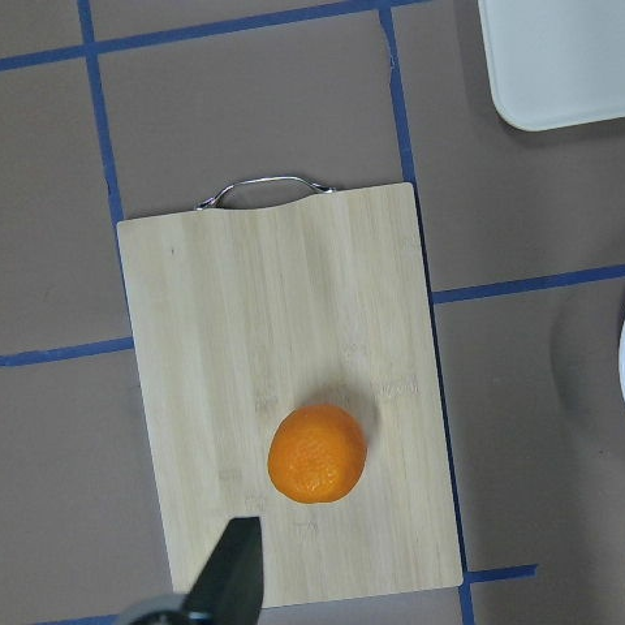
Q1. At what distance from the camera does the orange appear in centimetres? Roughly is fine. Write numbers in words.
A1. forty-two centimetres

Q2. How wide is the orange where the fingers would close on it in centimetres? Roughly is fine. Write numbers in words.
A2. seven centimetres

